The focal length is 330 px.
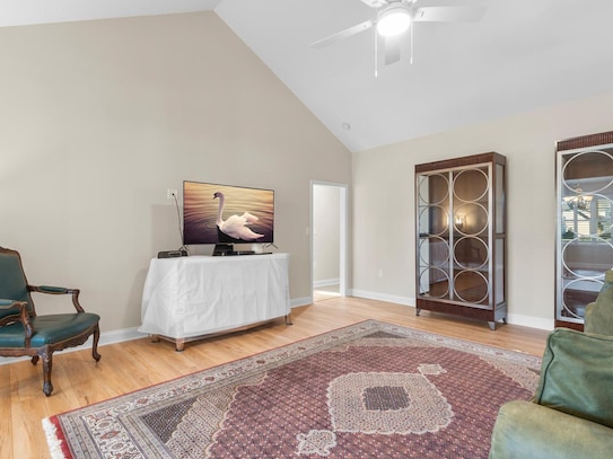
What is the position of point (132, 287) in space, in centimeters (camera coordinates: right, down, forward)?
(-183, 60, 347)

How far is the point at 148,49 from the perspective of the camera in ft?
11.5

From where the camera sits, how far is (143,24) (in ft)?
11.4

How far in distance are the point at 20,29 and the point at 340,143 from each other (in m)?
4.15

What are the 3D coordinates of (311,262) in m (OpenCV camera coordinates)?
(0.07, 0.50, 5.16)

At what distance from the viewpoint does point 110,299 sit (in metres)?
3.34

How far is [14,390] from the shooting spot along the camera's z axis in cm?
235

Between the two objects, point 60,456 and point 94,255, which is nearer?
point 60,456

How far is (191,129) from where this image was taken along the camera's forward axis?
12.7ft

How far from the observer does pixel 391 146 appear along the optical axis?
5226 millimetres

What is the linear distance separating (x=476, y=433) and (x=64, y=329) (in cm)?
278

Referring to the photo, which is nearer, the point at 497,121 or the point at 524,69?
the point at 524,69

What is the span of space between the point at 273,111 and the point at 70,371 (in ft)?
12.3

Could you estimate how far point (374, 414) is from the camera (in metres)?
2.07

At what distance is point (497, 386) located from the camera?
95.8 inches

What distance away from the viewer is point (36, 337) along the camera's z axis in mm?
2275

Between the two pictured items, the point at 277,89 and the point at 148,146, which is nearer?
the point at 148,146

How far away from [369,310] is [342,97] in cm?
302

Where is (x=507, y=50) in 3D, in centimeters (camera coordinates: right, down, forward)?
(197, -176, 329)

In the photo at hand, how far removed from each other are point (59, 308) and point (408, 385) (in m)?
3.14

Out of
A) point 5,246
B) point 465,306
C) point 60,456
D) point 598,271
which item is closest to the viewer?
point 60,456

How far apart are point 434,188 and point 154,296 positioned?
3594 mm

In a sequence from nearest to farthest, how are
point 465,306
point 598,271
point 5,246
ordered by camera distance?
point 5,246, point 598,271, point 465,306
